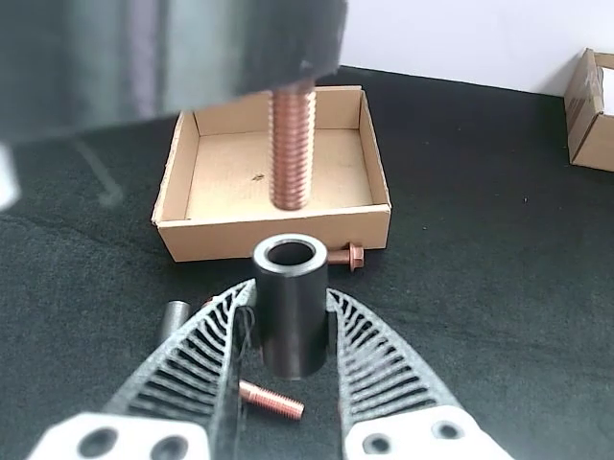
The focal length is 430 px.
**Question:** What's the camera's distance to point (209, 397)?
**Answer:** Point (209, 397) sits 8.7 cm from the camera.

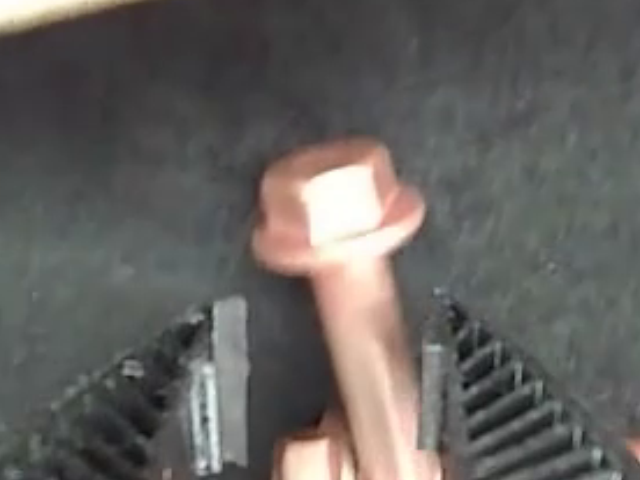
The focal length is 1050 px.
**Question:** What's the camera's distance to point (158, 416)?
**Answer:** Point (158, 416) sits 11.1 cm from the camera.

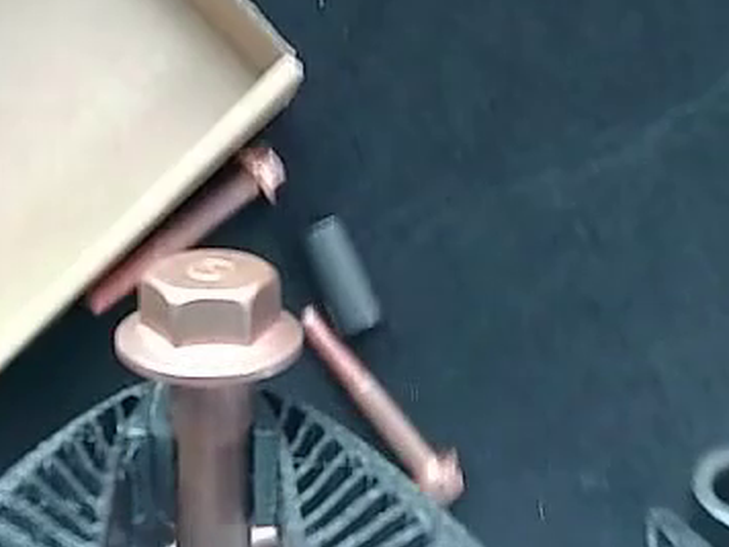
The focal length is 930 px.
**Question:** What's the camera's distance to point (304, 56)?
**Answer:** Point (304, 56) sits 30.2 cm from the camera.

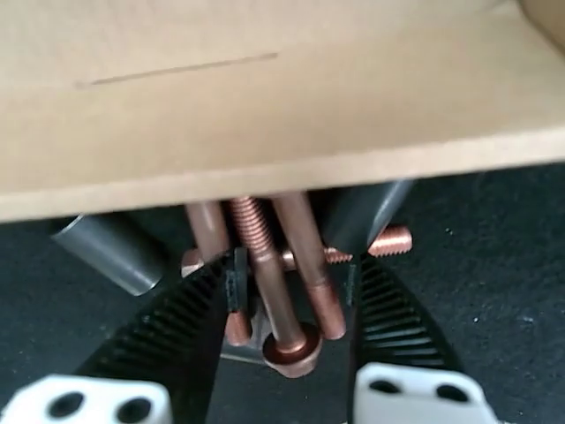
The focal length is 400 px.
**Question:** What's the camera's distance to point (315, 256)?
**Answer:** Point (315, 256) sits 12.5 cm from the camera.

